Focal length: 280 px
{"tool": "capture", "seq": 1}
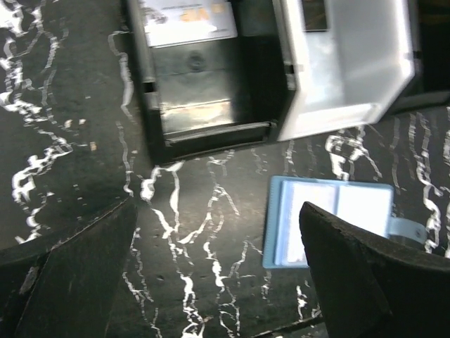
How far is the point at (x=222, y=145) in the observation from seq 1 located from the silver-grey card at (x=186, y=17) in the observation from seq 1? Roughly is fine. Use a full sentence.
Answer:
The estimated distance from the silver-grey card at (x=186, y=17) in the observation from seq 1 to the point at (x=222, y=145) in the observation from seq 1 is 13 centimetres.
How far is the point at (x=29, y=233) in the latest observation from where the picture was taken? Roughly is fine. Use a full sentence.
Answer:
Along the camera's viewing axis, the point at (x=29, y=233) in the latest observation is 24 centimetres out.
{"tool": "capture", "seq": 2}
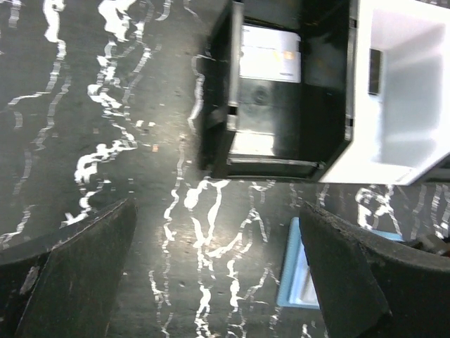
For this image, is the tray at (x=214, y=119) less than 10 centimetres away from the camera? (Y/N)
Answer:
N
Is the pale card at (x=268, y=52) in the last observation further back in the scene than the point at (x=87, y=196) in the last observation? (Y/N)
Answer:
Y
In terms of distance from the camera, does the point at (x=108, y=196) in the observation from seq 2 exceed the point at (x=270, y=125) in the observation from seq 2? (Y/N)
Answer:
N
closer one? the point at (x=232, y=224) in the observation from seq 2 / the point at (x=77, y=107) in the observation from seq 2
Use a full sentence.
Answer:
Between the point at (x=232, y=224) in the observation from seq 2 and the point at (x=77, y=107) in the observation from seq 2, the one that comes first in depth is the point at (x=77, y=107) in the observation from seq 2.
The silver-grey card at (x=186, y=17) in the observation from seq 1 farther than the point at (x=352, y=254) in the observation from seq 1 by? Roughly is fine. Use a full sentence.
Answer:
How much farther the silver-grey card at (x=186, y=17) in the observation from seq 1 is than the point at (x=352, y=254) in the observation from seq 1 from the camera: 17 centimetres.
